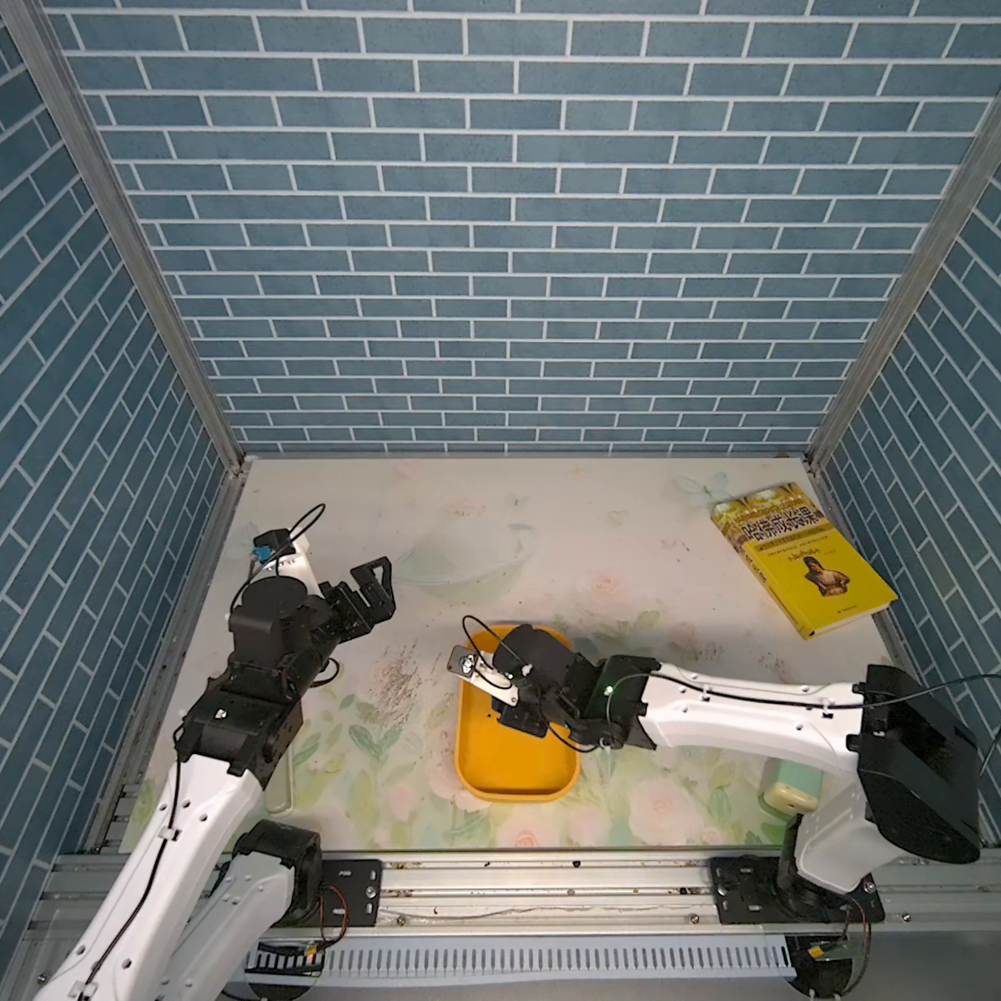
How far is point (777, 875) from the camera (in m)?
0.676
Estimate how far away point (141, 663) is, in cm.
96.0
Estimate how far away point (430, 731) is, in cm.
88.5
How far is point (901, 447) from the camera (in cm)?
102.8
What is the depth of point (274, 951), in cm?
73.4
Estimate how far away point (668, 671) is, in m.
0.573
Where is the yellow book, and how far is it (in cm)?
(824, 584), 100.8 cm
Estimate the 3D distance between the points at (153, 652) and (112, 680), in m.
0.115
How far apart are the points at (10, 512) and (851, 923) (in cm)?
109.0
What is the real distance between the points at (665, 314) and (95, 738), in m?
1.068
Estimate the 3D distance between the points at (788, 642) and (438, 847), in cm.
62.4
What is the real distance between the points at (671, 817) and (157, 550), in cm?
87.9
